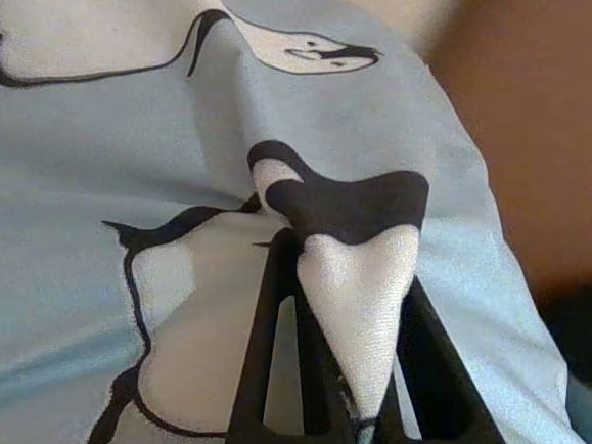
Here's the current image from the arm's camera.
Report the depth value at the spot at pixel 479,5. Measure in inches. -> 23.3 in.
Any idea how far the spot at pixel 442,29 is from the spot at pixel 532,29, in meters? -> 0.080 m.
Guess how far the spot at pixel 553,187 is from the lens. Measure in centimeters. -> 71.7 cm.
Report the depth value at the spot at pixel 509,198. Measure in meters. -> 0.738 m.
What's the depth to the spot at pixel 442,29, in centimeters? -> 62.3 cm.
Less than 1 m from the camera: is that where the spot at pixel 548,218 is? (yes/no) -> Yes.
